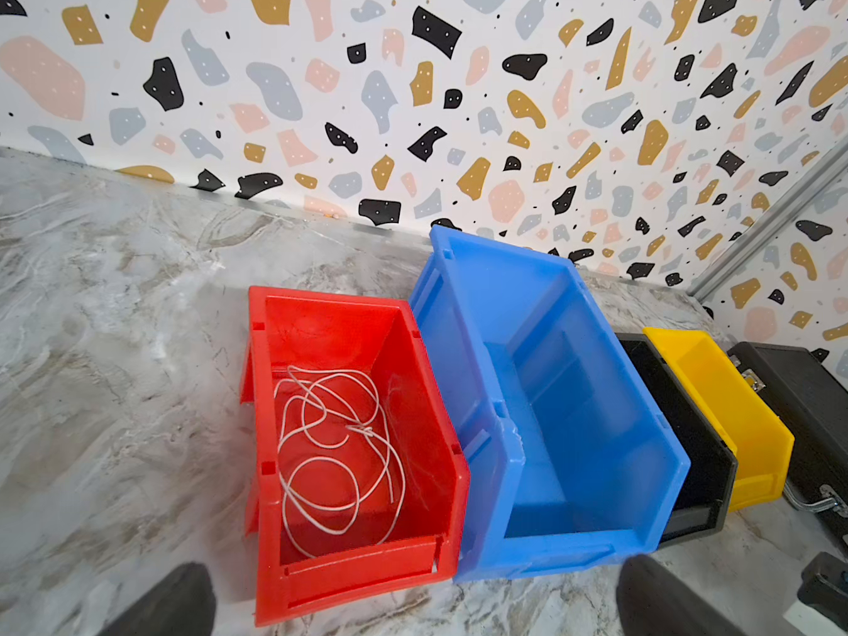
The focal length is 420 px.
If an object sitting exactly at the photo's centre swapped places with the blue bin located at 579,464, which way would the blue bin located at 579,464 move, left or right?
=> left
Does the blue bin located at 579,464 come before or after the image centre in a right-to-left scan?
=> before
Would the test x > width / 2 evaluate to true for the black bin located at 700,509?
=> yes
